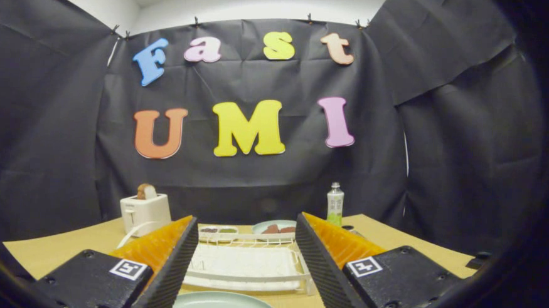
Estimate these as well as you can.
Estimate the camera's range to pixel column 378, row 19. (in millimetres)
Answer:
The depth is 877 millimetres.
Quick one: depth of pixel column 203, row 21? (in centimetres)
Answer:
I'd say 109 centimetres.
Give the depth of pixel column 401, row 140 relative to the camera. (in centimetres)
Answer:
101 centimetres or so.
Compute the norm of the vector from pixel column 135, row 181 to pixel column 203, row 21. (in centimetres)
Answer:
It's about 132 centimetres.
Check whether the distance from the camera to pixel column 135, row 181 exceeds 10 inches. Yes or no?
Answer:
yes
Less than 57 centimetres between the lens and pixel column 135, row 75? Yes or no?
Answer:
no
